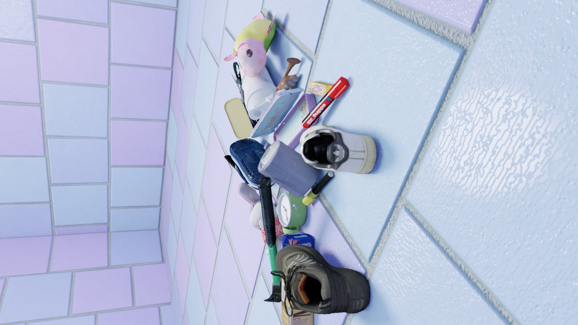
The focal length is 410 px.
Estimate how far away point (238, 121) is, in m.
1.171
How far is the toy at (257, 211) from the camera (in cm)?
106.2
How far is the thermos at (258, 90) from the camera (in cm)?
111.3
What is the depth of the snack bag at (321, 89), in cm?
86.2
